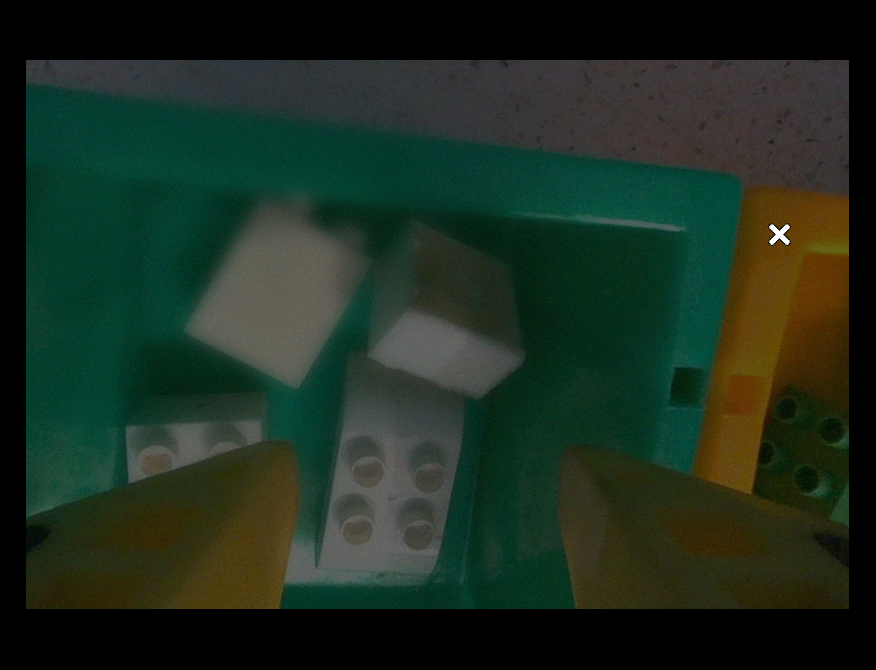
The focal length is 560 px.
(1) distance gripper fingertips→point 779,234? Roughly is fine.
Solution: 3 in
